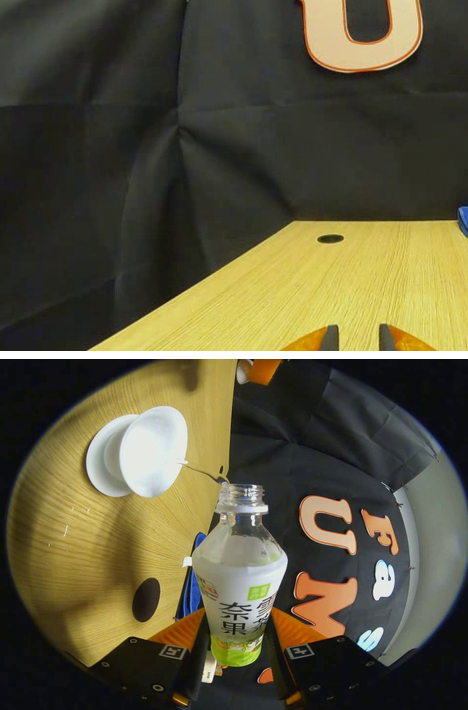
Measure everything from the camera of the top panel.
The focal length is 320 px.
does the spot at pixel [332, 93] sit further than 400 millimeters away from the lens Yes
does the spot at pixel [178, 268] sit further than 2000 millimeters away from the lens No
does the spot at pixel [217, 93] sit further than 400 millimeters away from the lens Yes
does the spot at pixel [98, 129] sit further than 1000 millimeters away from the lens No
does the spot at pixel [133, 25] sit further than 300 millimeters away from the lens Yes
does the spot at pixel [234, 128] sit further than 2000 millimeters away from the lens No
